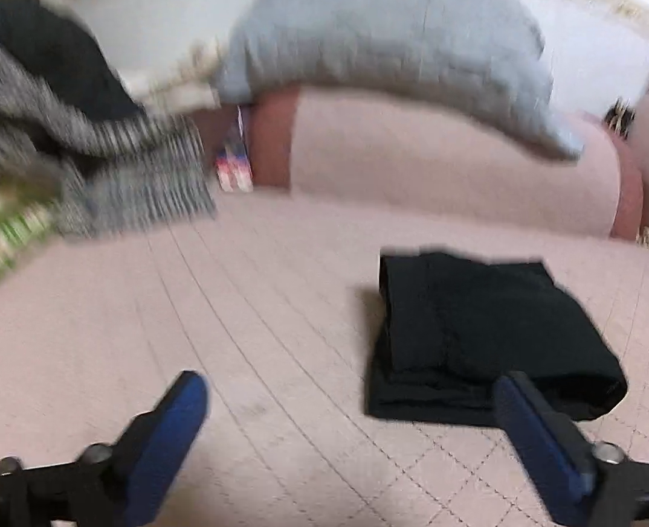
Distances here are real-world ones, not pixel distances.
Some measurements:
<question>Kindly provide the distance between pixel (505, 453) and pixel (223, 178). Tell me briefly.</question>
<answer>That's roughly 57.8 cm.</answer>
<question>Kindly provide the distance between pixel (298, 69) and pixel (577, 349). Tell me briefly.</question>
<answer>That's roughly 58.7 cm.</answer>
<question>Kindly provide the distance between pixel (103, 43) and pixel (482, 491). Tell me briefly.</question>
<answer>That's roughly 128.6 cm.</answer>
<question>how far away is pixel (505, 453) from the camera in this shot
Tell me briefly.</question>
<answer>Approximately 21.1 cm.</answer>
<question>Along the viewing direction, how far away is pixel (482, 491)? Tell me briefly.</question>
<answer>That's 18.6 cm.</answer>
